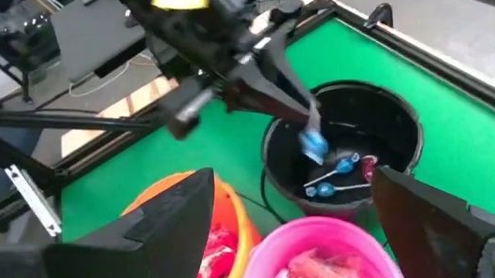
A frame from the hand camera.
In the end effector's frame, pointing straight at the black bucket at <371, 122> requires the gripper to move down.
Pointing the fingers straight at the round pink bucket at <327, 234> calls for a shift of 5.0 cm to the right and 16.0 cm down.
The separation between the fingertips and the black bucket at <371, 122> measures 33.9 cm.
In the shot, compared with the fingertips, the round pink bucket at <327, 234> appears lower.
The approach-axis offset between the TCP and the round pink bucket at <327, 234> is 16.3 cm.
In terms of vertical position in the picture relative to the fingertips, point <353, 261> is further down.
